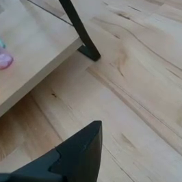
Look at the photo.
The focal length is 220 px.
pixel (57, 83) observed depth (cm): 30.5
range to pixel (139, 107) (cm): 23.2
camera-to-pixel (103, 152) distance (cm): 22.1
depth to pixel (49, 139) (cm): 25.7
